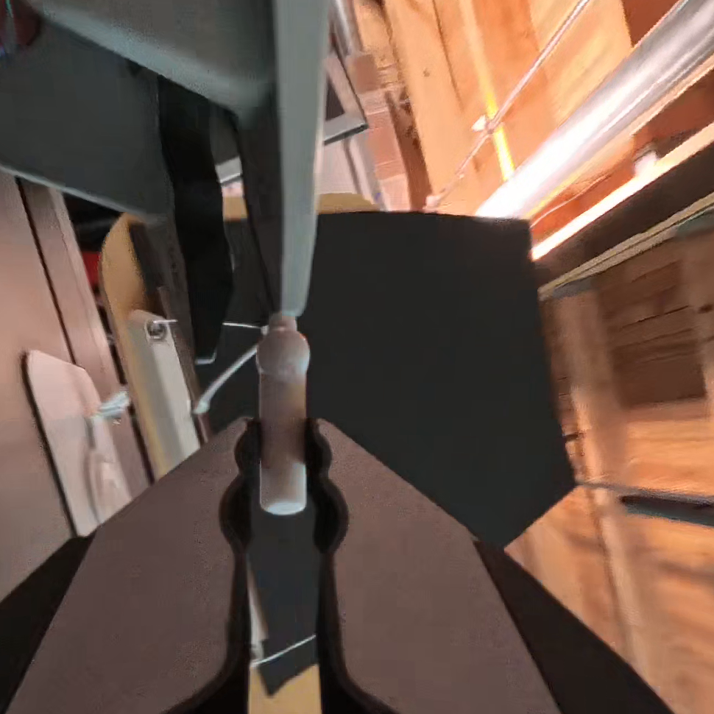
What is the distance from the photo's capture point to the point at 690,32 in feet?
7.899

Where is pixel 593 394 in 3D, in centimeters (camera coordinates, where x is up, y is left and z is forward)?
(-31.2, -162.4, 442.4)

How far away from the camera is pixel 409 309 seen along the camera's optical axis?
1.591 ft

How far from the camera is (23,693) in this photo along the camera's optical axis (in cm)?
5.9

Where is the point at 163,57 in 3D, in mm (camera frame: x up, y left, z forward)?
(50, 35, 113)

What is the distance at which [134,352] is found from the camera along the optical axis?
1.049ft

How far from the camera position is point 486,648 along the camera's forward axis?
73mm

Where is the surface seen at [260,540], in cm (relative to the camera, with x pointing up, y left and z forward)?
(-11.4, 6.0, 34.7)

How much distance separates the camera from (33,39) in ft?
0.503

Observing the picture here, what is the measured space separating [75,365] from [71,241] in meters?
0.217

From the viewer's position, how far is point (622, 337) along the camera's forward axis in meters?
4.311

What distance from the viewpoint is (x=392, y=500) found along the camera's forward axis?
10.3cm

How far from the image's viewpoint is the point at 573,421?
16.648ft

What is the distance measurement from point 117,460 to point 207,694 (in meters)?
0.477
